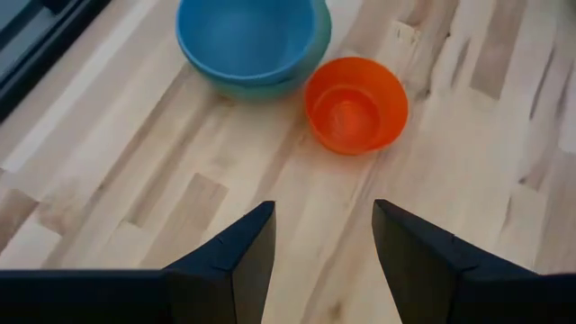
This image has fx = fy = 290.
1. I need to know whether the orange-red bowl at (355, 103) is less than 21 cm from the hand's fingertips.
Nope.
